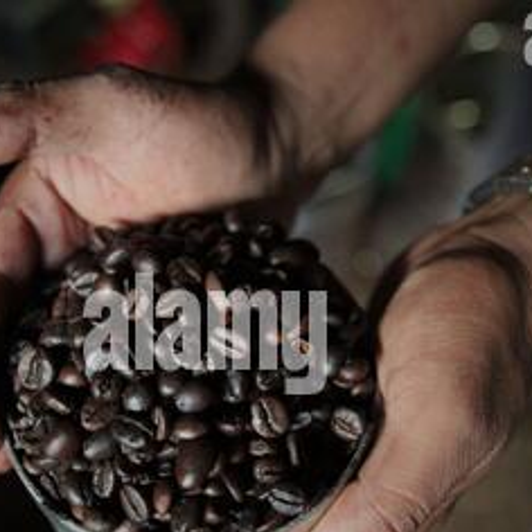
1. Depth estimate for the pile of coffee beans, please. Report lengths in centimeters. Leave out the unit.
42.7
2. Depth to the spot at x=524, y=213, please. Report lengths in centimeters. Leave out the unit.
48.5
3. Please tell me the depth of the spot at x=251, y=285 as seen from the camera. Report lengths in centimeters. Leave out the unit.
44.5
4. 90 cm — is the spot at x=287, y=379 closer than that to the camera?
yes
